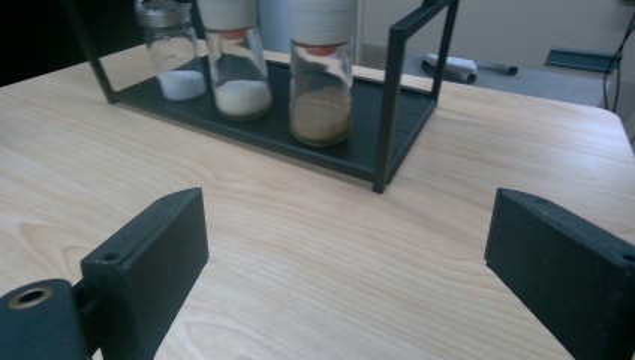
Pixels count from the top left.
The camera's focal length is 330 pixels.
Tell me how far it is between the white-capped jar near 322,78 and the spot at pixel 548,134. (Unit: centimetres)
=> The distance is about 26.2 centimetres.
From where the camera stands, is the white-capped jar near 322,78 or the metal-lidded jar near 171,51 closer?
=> The white-capped jar, it seems.
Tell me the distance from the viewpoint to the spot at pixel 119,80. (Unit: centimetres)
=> I'd estimate 54.1 centimetres.
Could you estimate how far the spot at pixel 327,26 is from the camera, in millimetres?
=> Around 266 millimetres.
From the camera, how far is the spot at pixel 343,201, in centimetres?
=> Approximately 27.6 centimetres.
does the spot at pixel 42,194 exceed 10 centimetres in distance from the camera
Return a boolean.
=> true
